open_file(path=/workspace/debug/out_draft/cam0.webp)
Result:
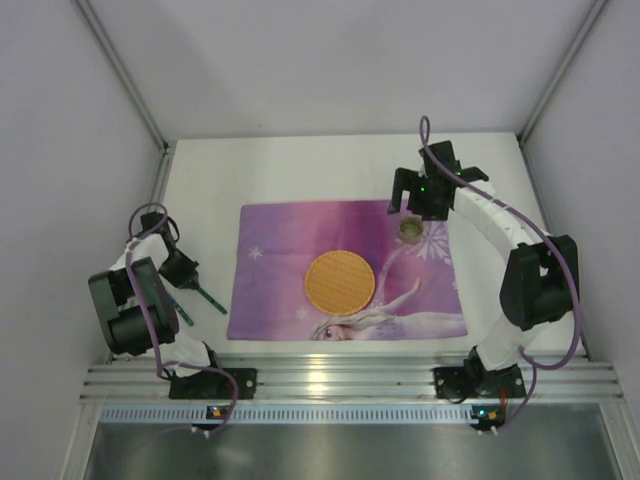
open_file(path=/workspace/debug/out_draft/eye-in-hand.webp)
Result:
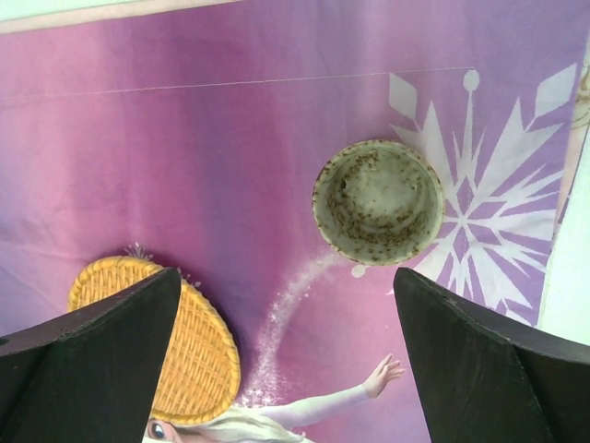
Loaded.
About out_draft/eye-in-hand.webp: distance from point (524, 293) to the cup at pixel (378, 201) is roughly 10.8 cm
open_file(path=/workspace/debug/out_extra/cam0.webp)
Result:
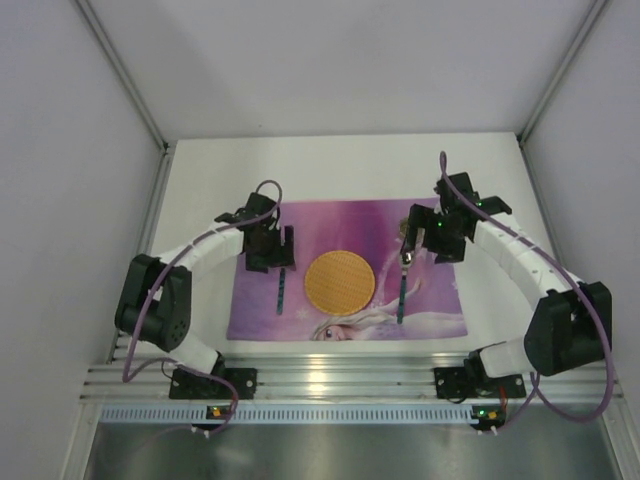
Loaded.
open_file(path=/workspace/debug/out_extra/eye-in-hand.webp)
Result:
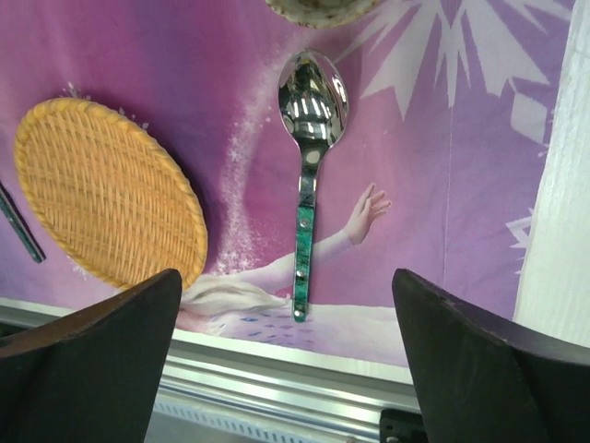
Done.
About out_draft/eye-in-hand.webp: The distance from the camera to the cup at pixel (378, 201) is 23.0 cm.
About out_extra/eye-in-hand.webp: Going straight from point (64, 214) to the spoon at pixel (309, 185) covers 23.4 cm.
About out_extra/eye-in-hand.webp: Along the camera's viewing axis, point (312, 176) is 23.3 cm out.
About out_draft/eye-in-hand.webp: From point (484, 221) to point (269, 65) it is 16.3 cm.
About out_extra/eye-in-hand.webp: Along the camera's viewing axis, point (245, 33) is 20.3 cm out.
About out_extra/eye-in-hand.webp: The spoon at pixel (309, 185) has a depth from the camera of 23.6 cm.
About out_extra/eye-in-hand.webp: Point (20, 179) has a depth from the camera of 30.1 cm.
